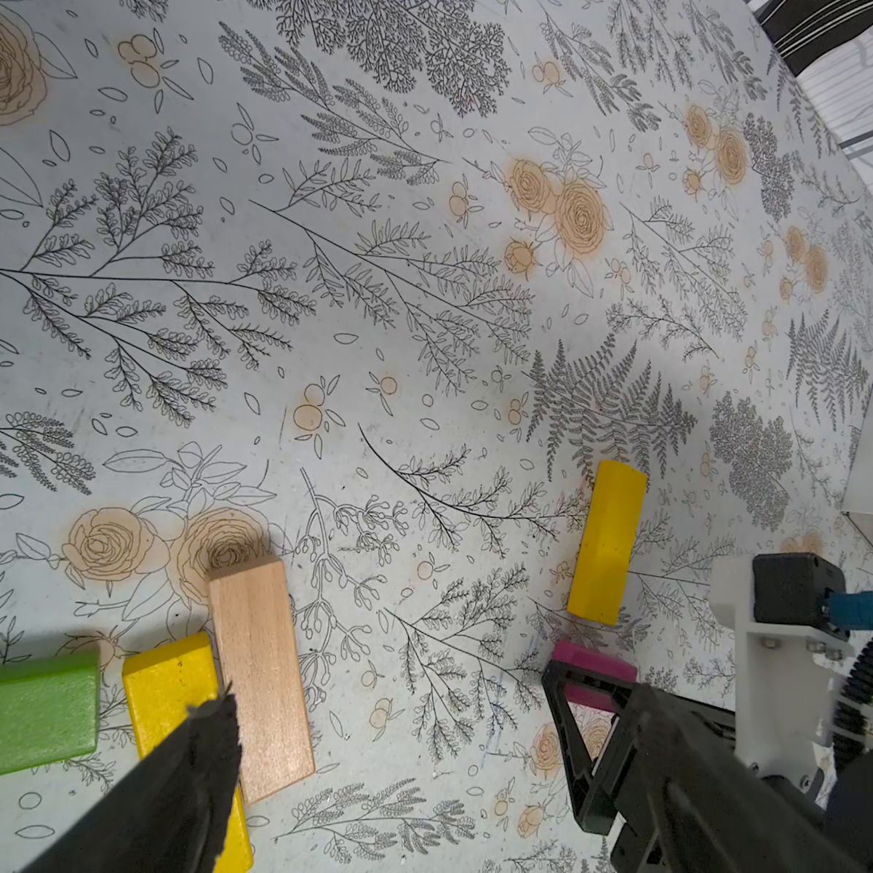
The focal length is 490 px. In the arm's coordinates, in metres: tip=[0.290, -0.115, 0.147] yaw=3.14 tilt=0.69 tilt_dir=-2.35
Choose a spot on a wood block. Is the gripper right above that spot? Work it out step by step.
Wood block: pixel (247, 592)
Spot straight below the gripper: (276, 571)
Offset right in the image ≈ -0.011 m
Offset up in the image ≈ -0.007 m
Image right, in the arm's axes = (cos(yaw), sin(yaw)) = (cos(3.14), sin(3.14)) = (-1.000, 0.002)
Image up, in the arm's axes = (-sin(yaw), cos(yaw)) = (-0.002, -1.000)
Move = offset right * image right + offset up * image up = -0.011 * (-1.000, 0.002) + (-0.007) * (-0.002, -1.000) = (0.011, 0.007) m
Goal = tip + move = (0.290, -0.115) + (0.011, 0.007) = (0.301, -0.108) m
Distance to move = sqrt(0.011^2 + 0.007^2) = 0.013 m
Lined up (within 0.02 m)? 0.013 < 0.02, so yes
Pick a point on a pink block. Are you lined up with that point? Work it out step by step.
Pink block: pixel (577, 656)
Spot straight below the gripper: (276, 571)
Offset right in the image ≈ 0.178 m
Offset up in the image ≈ -0.073 m
Image right, in the arm's axes = (cos(yaw), sin(yaw)) = (cos(3.14), sin(3.14)) = (-1.000, 0.002)
Image up, in the arm's axes = (-sin(yaw), cos(yaw)) = (-0.002, -1.000)
Move = offset right * image right + offset up * image up = 0.178 * (-1.000, 0.002) + (-0.073) * (-0.002, -1.000) = (-0.178, 0.073) m
Goal = tip + move = (0.290, -0.115) + (-0.178, 0.073) = (0.112, -0.042) m
Distance to move = sqrt((-0.178)^2 + 0.073^2) = 0.192 m
Lined up (within 0.02 m)? 0.192 >= 0.02, so no
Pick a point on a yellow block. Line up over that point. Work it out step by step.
Yellow block: pixel (620, 486)
Spot straight below the gripper: (276, 571)
Offset right in the image ≈ 0.206 m
Offset up in the image ≈ 0.022 m
Image right, in the arm's axes = (cos(yaw), sin(yaw)) = (cos(3.14), sin(3.14)) = (-1.000, 0.002)
Image up, in the arm's axes = (-sin(yaw), cos(yaw)) = (-0.002, -1.000)
Move = offset right * image right + offset up * image up = 0.206 * (-1.000, 0.002) + 0.022 * (-0.002, -1.000) = (-0.206, -0.022) m
Goal = tip + move = (0.290, -0.115) + (-0.206, -0.022) = (0.084, -0.137) m
Distance to move = sqrt((-0.206)^2 + (-0.022)^2) = 0.207 m
Lined up already (within 0.02 m)? 0.207 >= 0.02, so no
